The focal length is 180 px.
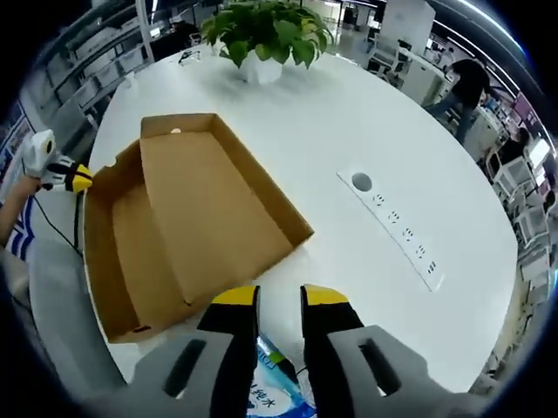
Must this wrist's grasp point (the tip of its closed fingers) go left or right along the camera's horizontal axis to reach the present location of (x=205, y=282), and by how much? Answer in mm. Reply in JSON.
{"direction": "left", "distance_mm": 85}

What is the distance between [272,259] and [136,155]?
30.5 centimetres

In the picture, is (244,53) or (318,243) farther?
(244,53)

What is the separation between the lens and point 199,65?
62.9 centimetres

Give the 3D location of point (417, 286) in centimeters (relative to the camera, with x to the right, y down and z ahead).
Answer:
(22.7, 13.5, 21.8)

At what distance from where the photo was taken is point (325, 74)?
54.0 cm

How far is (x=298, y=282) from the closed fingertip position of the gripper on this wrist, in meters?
0.115

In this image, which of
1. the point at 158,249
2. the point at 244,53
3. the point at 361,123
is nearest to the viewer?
the point at 158,249

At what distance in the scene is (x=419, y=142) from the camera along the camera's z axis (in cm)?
38.3

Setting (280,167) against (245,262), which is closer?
(245,262)

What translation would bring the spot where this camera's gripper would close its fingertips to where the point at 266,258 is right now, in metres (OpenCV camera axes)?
(-0.027, 0.007, 0.085)

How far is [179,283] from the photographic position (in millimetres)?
145

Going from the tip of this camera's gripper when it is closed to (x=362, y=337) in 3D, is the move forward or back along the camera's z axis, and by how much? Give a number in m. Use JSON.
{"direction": "back", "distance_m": 0.075}

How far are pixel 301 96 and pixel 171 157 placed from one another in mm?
379

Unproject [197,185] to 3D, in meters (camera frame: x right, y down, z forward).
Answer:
(-0.116, -0.029, 0.240)

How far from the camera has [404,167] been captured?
33.3cm

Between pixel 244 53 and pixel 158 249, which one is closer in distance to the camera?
pixel 158 249

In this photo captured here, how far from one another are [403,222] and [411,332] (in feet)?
0.642

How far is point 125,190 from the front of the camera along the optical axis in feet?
0.933

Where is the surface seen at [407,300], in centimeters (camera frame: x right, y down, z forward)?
(20.2, 15.1, 20.9)

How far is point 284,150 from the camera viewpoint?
341 millimetres

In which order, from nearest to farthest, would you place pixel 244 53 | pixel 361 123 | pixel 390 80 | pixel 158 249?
pixel 158 249
pixel 244 53
pixel 361 123
pixel 390 80

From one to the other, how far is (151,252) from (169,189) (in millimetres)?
121

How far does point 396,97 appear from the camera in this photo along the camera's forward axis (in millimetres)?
502

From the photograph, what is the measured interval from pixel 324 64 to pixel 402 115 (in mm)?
407

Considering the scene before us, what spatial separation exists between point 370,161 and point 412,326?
0.321 m

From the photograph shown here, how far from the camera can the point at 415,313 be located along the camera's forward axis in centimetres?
19.7
